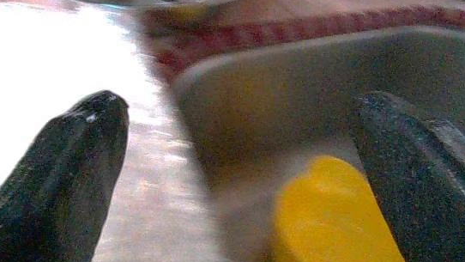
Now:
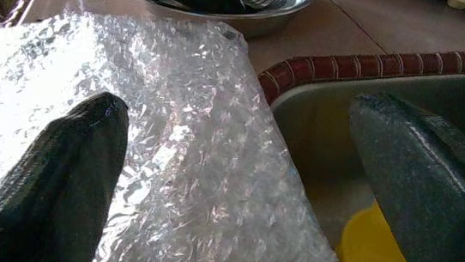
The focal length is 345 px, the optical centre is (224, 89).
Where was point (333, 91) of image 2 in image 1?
[246, 61]
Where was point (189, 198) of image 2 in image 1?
hidden
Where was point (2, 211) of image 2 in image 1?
on the gripper
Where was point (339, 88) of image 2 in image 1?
[252, 57]
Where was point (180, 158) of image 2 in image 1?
hidden
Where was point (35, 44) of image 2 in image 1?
out of view
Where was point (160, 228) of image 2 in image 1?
hidden
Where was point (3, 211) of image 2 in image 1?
on the gripper
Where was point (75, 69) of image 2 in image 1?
out of view
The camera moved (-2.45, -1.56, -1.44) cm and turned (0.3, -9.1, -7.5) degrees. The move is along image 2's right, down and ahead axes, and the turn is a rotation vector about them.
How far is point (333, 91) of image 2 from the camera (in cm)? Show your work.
Same point in image 1: (246, 61)
Lens distortion: small
Corrected for the turn = (246, 61) rotated by (-0.3, 9.1, 7.5) degrees = (305, 69)
Parallax in x = 305 - 333 = -28 px
Pixels from centre = 305 - 224 = 81 px
Depth = (focal length * move right - pixels from centre * move ahead) / parallax = (345 * (-2.45) - 81 * (-1.44)) / (-28) = (-845.25 - (-116.64)) / (-28) = -728.61 / (-28) = 26.0 cm
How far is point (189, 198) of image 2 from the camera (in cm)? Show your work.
Same point in image 1: hidden, so can't triangulate
Depth by eye: about 12.4 cm
